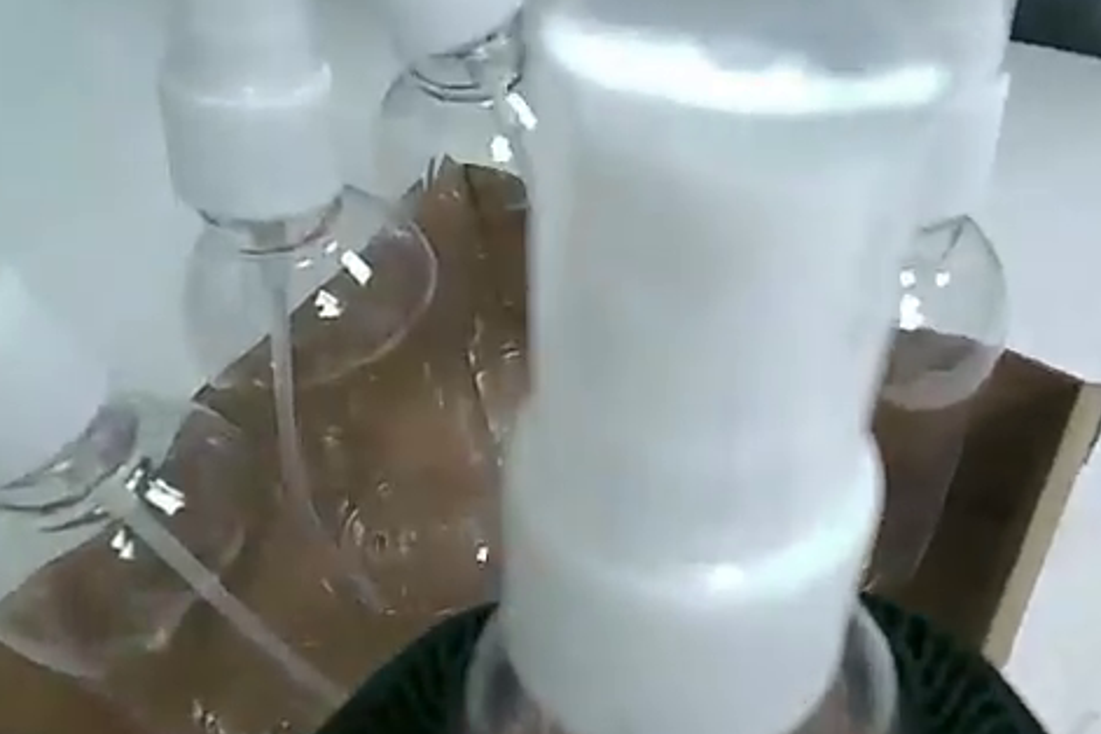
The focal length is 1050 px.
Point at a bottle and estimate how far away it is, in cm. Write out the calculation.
Pixel: (106, 520)
Edge pixels: (3, 642), (175, 402)
Span in pixels = sqrt((175 - 3)**2 + (642 - 402)**2) = 295 px
Real span ~ 3.7 cm
Distance from the camera = focal length * real span / span in pixels = 1050 * 3.7 / 295 = 13.2 cm
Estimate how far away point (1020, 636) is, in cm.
22.7
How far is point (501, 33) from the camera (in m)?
0.174
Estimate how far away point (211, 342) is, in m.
0.164
